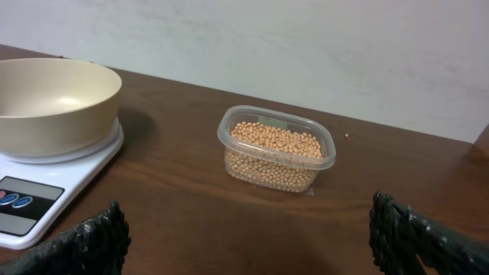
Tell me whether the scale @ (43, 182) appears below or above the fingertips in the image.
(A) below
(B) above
(B) above
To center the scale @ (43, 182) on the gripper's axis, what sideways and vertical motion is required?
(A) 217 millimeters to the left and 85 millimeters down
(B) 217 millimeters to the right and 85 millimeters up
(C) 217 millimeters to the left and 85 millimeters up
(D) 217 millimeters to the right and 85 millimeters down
(A) 217 millimeters to the left and 85 millimeters down
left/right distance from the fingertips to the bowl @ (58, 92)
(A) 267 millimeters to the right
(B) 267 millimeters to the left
(B) 267 millimeters to the left
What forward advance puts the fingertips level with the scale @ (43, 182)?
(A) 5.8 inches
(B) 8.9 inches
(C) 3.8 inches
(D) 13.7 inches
(A) 5.8 inches
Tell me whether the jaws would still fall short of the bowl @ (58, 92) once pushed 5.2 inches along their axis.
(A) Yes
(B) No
(A) Yes
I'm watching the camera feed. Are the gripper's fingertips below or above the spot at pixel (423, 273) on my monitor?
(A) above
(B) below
(A) above
